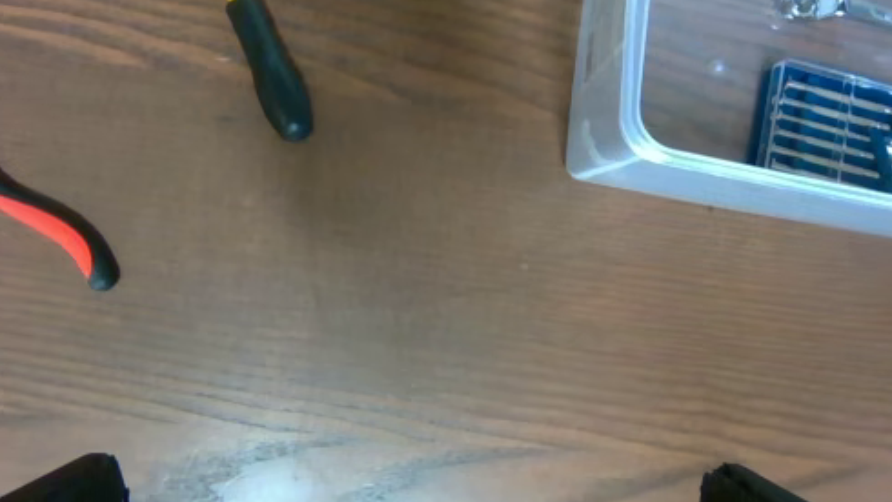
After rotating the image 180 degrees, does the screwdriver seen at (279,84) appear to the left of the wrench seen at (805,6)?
no
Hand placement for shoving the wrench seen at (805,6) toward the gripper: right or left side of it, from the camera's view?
right
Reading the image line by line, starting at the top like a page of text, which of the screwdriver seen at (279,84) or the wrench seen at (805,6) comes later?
the screwdriver
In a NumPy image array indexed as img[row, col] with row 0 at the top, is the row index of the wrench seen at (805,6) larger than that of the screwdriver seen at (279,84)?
no
